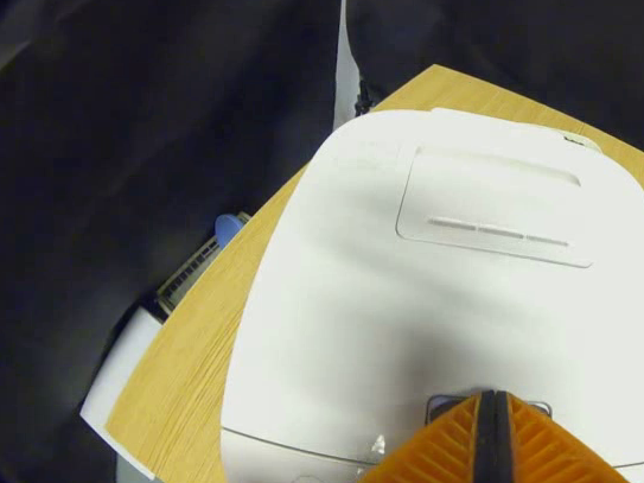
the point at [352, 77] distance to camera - 102 cm
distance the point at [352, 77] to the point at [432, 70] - 42 cm
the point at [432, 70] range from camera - 65 cm
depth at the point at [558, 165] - 21 cm
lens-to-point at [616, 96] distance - 47 cm
